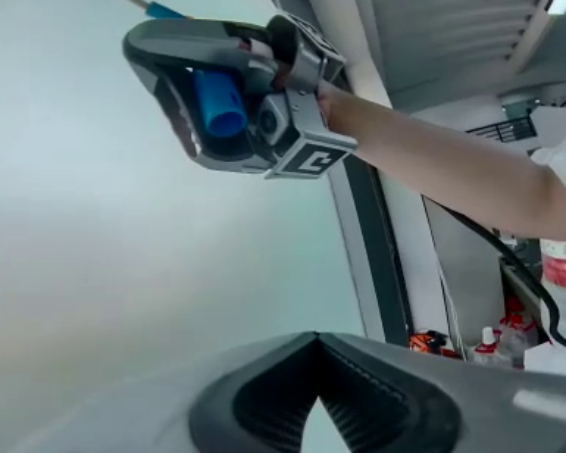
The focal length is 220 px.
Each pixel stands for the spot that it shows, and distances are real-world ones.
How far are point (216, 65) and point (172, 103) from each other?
45mm

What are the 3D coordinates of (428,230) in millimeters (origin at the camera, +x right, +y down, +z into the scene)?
(975, 29, 1301)

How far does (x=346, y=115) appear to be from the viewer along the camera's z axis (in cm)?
19.5

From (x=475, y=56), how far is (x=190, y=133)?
329.2cm

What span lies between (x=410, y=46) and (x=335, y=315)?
251.3 centimetres

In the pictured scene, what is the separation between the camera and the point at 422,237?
1.319 metres

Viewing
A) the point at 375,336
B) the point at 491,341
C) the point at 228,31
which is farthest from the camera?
the point at 491,341

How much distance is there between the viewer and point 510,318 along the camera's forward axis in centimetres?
89.7

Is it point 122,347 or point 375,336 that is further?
point 375,336

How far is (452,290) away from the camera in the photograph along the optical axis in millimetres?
1206

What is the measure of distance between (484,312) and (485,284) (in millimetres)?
197

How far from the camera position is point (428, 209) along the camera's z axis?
1.303m

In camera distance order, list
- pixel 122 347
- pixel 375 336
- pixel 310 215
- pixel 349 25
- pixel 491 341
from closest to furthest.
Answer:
pixel 122 347 → pixel 310 215 → pixel 375 336 → pixel 491 341 → pixel 349 25

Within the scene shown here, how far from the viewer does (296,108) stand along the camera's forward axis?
0.157 meters

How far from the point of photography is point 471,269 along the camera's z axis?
1.154 metres

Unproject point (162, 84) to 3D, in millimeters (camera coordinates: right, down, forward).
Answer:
(-94, -105, 143)

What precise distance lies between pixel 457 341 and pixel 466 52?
290.8cm

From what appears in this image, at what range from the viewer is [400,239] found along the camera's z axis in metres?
1.388

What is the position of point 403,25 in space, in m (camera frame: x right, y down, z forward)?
(0.984, -1.758, 1.331)

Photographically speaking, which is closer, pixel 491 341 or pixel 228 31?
pixel 228 31

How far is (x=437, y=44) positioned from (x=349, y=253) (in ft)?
8.265

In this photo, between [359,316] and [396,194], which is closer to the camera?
[359,316]

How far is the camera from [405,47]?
1.599 m
